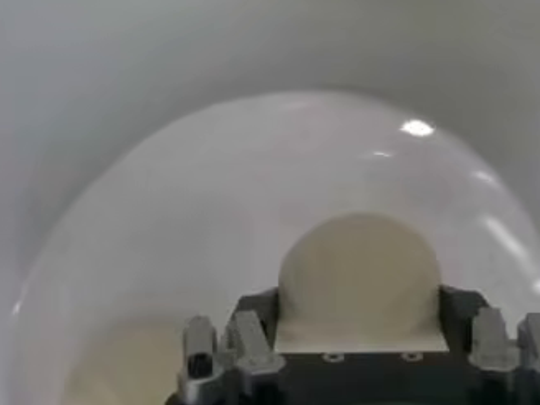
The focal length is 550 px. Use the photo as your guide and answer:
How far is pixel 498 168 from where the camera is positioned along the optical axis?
1.067ft

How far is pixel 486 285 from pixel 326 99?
0.148m

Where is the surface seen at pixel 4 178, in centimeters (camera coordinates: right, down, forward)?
(-13.8, -1.3, 30.3)

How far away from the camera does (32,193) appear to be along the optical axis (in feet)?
0.999

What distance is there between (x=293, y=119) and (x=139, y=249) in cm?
10.8

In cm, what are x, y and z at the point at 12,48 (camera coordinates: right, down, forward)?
(-13.3, -8.0, 29.7)

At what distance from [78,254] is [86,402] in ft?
0.260

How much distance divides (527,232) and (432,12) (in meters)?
0.145

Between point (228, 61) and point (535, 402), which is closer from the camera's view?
point (535, 402)

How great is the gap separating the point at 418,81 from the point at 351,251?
0.438 feet

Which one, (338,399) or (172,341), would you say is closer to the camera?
(338,399)

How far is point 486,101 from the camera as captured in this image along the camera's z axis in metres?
0.322

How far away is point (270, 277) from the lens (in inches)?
12.37

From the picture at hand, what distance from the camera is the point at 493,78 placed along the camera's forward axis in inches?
12.66

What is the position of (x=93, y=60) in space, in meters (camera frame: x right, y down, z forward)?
(-0.093, -0.076, 0.300)

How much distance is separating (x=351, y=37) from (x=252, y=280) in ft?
0.496

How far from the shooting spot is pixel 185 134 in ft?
0.959

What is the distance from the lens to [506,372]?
0.149 meters

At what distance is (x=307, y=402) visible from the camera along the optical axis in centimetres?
14.5

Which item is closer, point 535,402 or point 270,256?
point 535,402

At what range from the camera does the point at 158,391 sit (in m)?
0.309
